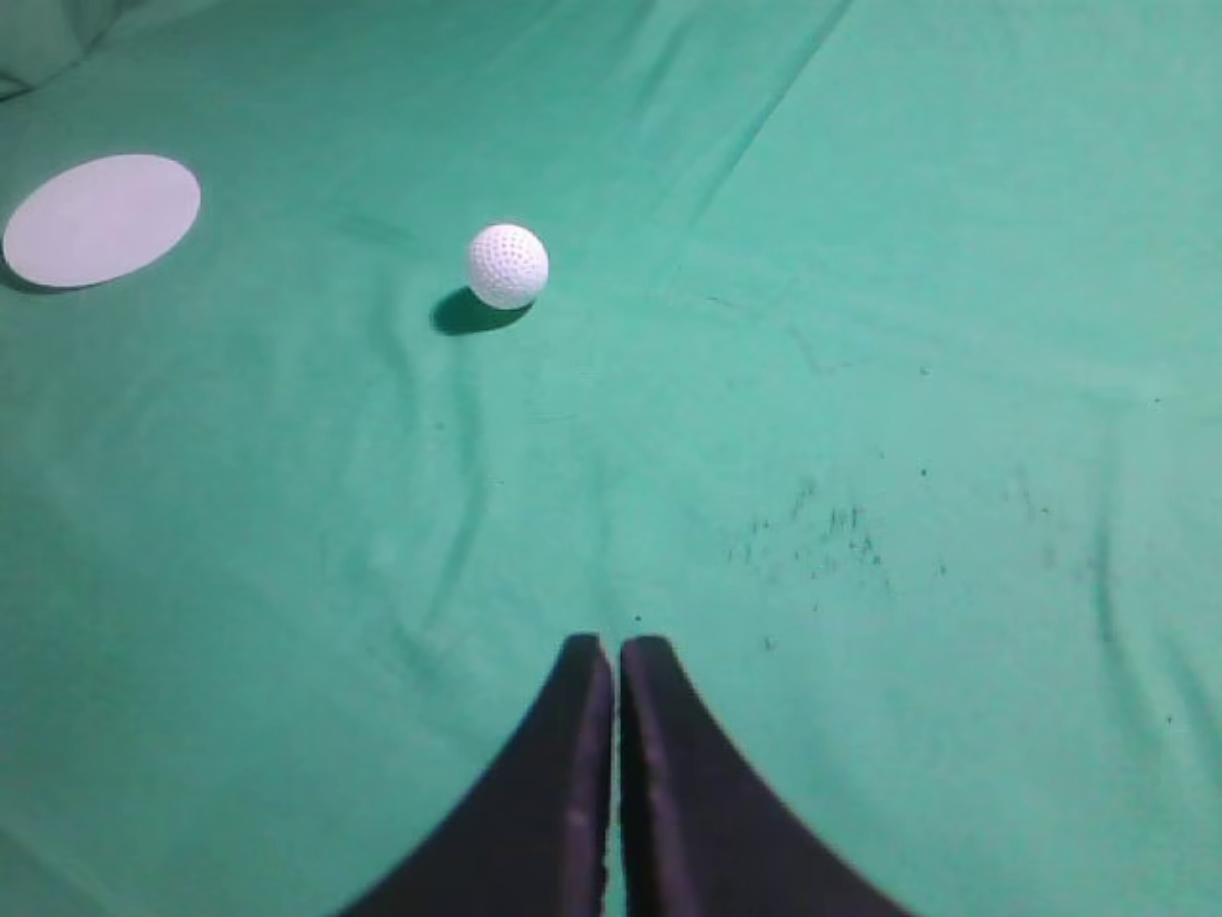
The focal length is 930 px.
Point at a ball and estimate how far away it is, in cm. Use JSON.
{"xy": [510, 266], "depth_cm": 43.7}
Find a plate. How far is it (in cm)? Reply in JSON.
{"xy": [102, 218], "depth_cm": 58.0}
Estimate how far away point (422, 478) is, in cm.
40.2
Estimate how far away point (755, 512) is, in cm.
36.0
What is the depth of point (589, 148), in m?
0.553
